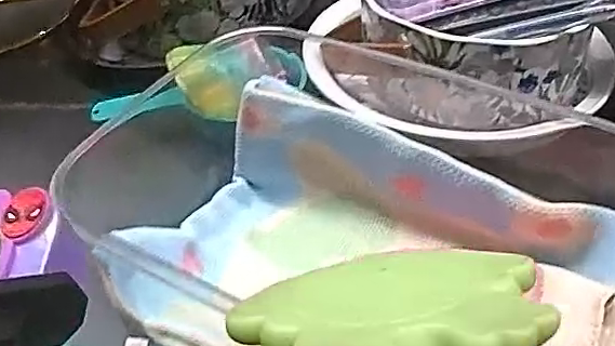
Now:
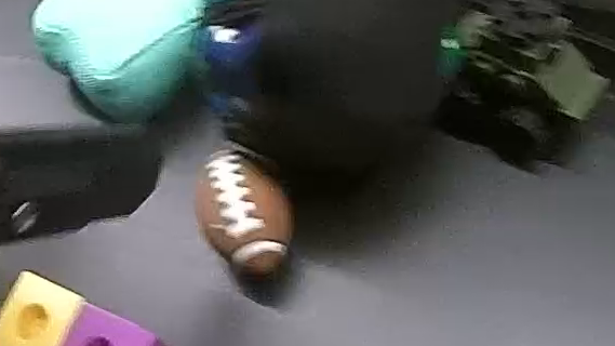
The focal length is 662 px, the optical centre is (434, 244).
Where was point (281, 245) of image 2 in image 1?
out of view
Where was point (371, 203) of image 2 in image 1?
out of view
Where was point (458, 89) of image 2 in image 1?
out of view
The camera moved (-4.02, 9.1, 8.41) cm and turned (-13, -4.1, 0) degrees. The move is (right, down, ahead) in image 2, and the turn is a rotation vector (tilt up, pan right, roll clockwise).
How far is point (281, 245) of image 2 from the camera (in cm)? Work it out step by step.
Same point in image 1: out of view, so can't triangulate
Depth by eye ~ 13.4 cm
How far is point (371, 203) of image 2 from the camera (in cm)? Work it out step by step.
Same point in image 1: out of view, so can't triangulate
Depth by eye ~ 15.2 cm
